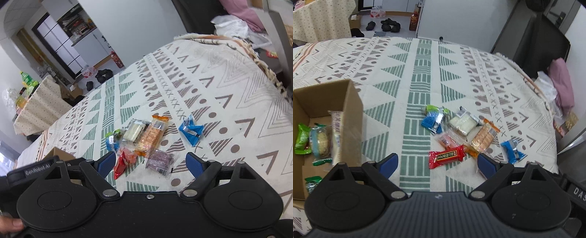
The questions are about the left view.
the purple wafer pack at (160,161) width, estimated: 4.6 centimeters.
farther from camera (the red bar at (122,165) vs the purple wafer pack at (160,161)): The red bar.
